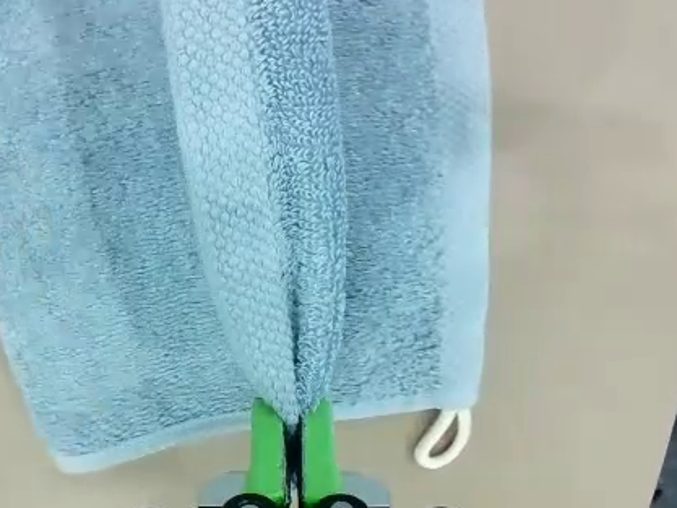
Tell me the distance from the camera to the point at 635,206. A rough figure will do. About 21 cm.
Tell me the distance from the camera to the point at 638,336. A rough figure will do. About 23 cm.
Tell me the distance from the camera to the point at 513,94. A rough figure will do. About 19 cm.
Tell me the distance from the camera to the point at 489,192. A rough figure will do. About 20 cm.
